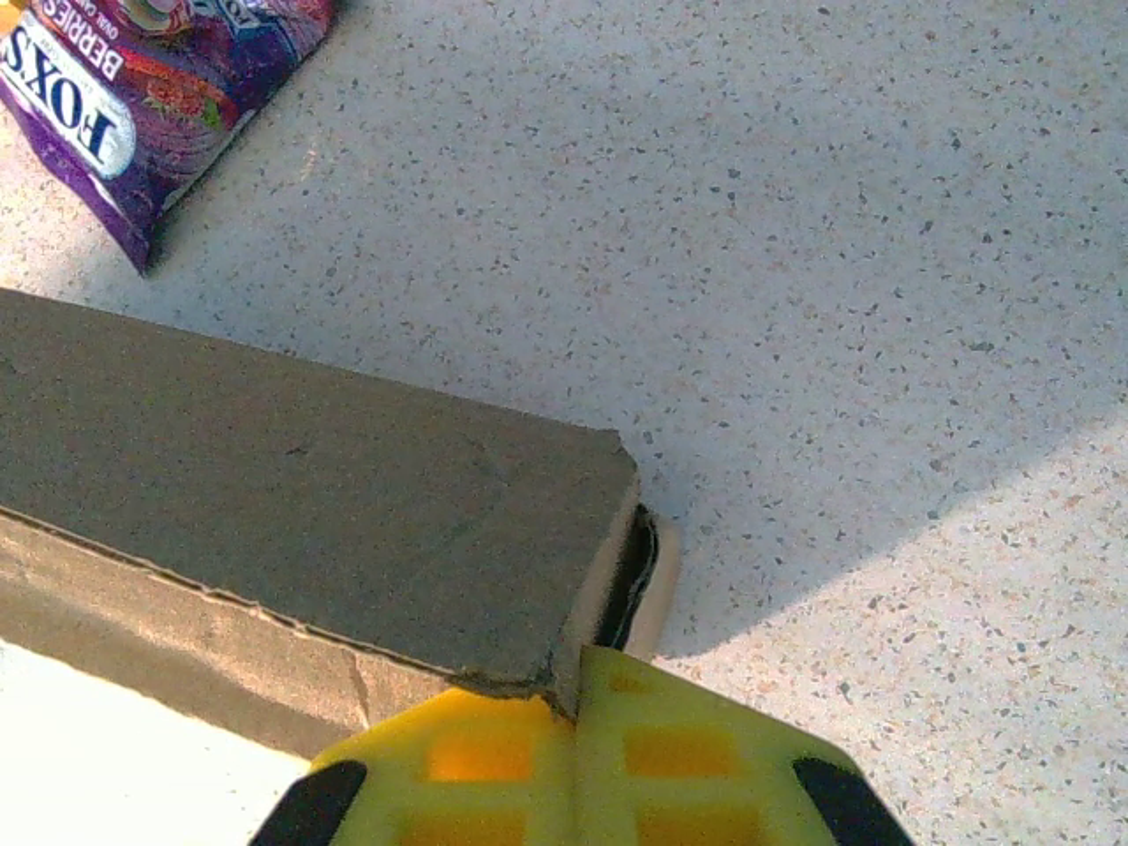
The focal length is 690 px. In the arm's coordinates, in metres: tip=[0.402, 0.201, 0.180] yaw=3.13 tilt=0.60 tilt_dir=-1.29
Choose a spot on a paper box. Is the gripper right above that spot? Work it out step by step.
Paper box: at (319, 476)
Where the gripper would land: (664, 572)
Error right in the picture ≈ -0.036 m
Error up in the picture ≈ 0.029 m
Picture right, in the arm's axes = (cos(yaw), sin(yaw)) = (cos(3.13), sin(3.13)) = (-1.000, 0.012)
Picture up, in the arm's axes = (-sin(yaw), cos(yaw)) = (-0.012, -1.000)
Move = error right × picture right + error up × picture up = -0.036 × (-1.000, 0.012) + 0.029 × (-0.012, -1.000) = (0.036, -0.029) m
Goal = tip + move = (0.402, 0.201) + (0.036, -0.029) = (0.438, 0.172) m
Distance to move = √(0.036² + (-0.029)²) = 0.046 m
Lined up (within 0.02 m)? 0.046 ≥ 0.02, so no
